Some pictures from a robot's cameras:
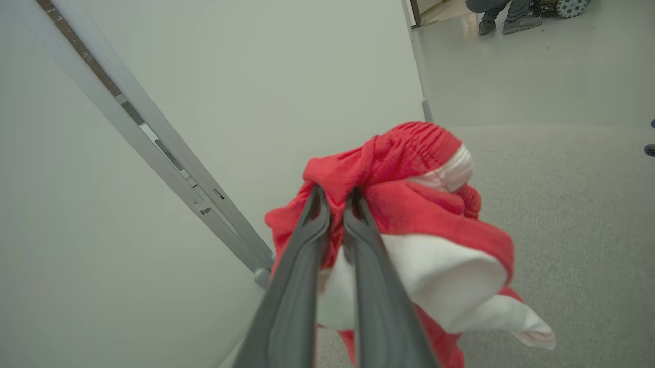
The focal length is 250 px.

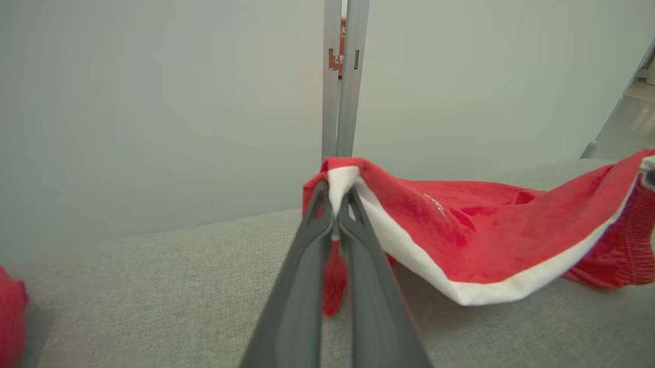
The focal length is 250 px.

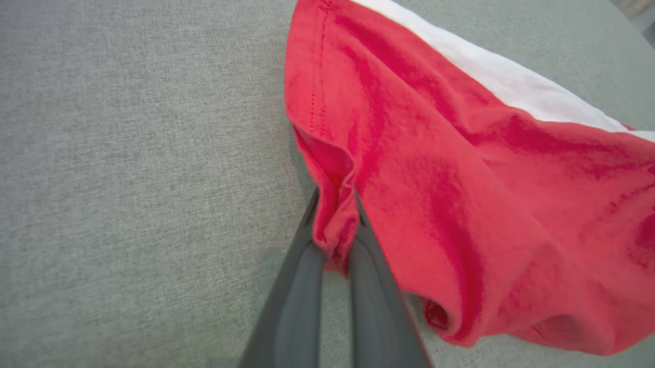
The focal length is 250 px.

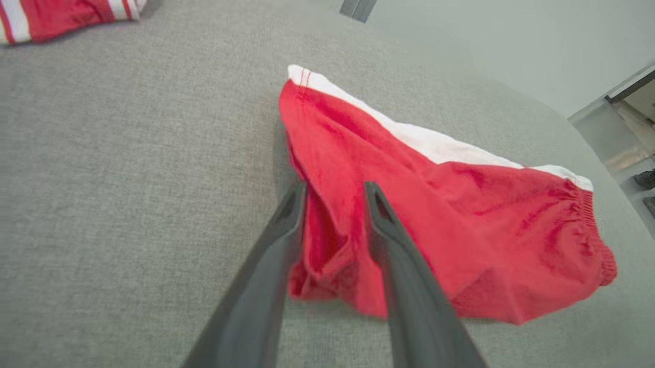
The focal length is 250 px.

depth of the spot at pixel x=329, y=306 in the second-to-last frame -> 0.110 metres
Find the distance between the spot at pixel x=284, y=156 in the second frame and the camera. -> 0.536 metres
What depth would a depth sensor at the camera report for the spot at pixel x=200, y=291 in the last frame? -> 0.123 metres
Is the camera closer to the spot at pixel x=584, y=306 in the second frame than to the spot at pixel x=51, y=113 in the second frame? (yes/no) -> Yes
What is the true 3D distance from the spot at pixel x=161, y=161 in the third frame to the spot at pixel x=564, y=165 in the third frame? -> 0.242 metres
